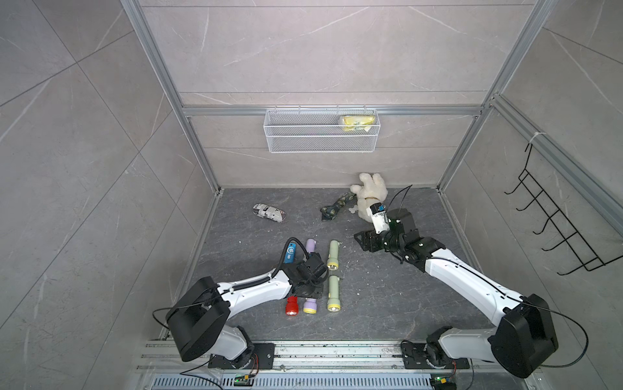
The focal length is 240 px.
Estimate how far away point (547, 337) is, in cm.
42.3
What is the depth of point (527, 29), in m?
0.732
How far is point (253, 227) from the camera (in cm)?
107.8
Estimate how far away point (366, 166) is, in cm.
117.0
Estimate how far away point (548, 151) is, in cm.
67.5
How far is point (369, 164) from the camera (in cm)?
116.2
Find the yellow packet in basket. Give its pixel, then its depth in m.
(353, 122), 0.863 m
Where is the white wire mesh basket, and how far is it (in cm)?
(338, 131), 91.3 cm
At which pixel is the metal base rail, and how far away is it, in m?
(299, 365), 0.744 m
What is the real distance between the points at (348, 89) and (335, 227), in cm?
56.8
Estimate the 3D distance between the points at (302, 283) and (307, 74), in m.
0.714
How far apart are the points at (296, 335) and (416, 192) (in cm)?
88.2
